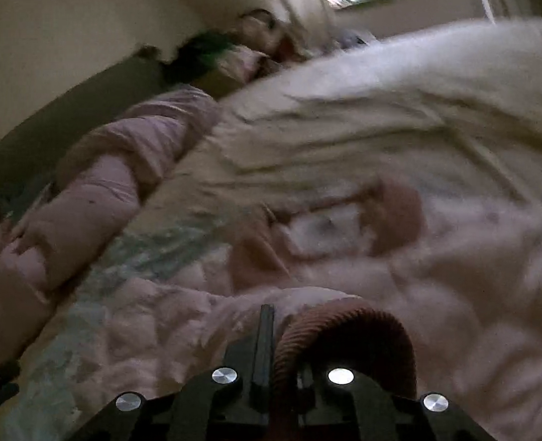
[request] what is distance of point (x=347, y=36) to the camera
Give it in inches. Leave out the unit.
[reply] 76.9
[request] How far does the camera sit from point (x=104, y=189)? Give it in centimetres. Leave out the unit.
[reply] 78.5
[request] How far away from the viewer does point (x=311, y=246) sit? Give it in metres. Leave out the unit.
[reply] 0.358
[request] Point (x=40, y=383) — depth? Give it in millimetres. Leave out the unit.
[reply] 443
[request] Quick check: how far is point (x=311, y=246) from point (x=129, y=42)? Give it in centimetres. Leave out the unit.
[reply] 225.1
